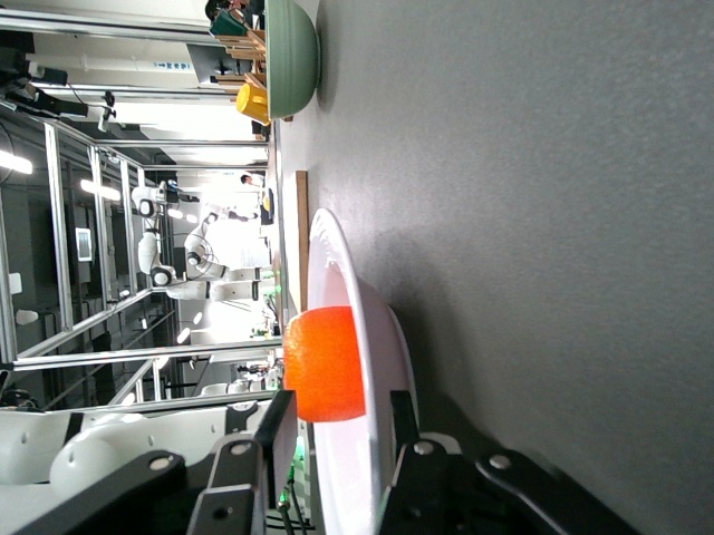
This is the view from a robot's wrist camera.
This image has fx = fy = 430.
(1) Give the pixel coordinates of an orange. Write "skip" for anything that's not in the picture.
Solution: [326, 363]
